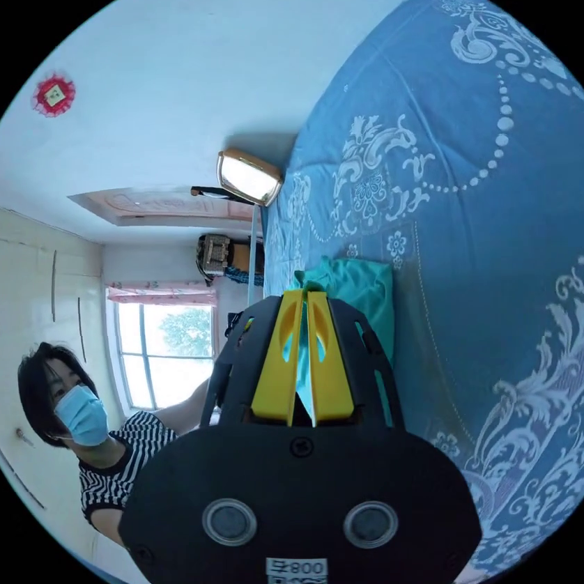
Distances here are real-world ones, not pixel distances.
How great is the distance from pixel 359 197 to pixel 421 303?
0.245 m

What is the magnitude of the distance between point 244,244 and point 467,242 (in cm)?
289.3

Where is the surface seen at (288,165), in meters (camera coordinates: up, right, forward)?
(0.614, -0.025, 0.838)

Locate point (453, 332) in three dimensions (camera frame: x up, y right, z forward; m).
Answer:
(-0.044, 0.179, 0.168)

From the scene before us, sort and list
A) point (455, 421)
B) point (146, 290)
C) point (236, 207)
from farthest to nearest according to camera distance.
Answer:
1. point (146, 290)
2. point (236, 207)
3. point (455, 421)

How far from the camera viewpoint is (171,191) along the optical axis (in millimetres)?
1408

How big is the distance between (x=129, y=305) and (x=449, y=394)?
442.3cm

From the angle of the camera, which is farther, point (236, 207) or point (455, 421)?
point (236, 207)

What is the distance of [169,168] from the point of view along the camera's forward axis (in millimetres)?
939

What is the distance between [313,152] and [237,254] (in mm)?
2356

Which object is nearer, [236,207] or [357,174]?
[357,174]

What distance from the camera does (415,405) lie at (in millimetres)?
202

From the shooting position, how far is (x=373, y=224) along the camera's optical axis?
0.314 metres

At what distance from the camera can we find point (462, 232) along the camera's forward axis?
158 mm

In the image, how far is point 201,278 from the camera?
3.207 metres

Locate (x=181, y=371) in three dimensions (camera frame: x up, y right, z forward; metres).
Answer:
(-1.601, -2.289, 3.470)

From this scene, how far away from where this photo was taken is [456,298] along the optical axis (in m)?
0.166

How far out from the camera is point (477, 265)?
143mm

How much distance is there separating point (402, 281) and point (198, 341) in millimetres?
3937

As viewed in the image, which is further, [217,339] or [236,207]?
[217,339]

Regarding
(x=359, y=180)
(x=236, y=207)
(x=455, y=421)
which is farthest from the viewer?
(x=236, y=207)

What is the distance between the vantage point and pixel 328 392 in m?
0.063

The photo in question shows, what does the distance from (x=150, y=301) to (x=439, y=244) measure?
12.512 feet
